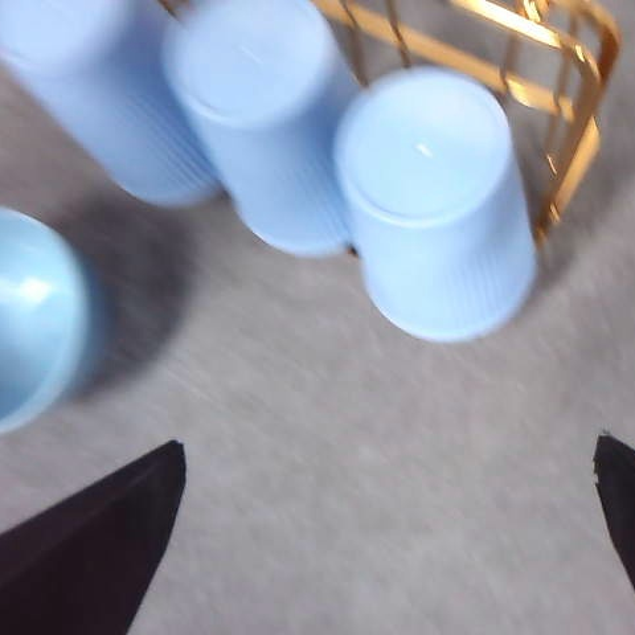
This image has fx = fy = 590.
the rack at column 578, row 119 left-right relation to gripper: Right.
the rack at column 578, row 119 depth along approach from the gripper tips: 10.1 centimeters.
